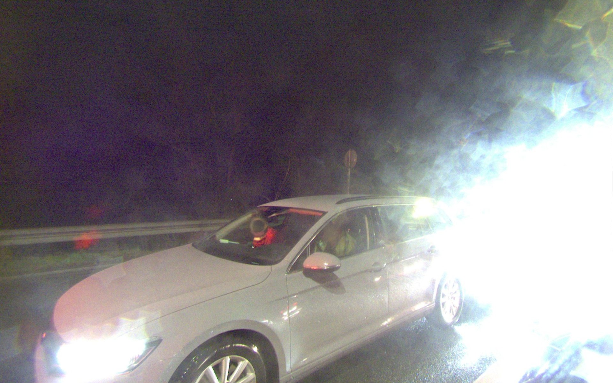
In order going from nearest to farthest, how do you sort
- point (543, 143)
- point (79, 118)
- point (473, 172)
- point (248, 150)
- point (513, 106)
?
point (79, 118)
point (248, 150)
point (473, 172)
point (543, 143)
point (513, 106)

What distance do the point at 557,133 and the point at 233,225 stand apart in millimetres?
42175

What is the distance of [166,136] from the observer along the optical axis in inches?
609

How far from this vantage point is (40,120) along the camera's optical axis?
21070 millimetres

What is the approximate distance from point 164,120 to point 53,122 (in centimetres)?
1184

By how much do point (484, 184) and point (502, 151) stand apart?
134 inches

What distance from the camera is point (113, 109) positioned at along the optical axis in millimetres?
13560

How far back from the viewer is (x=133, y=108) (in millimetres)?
14109

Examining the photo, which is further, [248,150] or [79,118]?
[248,150]

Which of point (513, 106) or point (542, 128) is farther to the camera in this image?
point (513, 106)

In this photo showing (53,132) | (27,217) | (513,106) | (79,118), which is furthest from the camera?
(513,106)

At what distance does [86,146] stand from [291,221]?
14105mm

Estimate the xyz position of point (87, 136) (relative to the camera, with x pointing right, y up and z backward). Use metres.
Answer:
(-9.09, 2.09, -13.41)

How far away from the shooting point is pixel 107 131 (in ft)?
45.9

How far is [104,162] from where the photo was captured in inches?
475

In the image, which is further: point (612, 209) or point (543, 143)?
point (543, 143)

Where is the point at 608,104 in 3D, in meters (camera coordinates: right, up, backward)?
(6.01, 1.58, -6.23)

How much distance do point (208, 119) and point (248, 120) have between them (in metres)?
2.07

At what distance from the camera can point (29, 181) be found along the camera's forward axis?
21243 mm

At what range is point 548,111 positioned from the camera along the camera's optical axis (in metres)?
41.6

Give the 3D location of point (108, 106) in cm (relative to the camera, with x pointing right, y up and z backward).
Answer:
(-818, 331, -1336)

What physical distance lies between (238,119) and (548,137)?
3503cm

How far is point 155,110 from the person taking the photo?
1352 cm
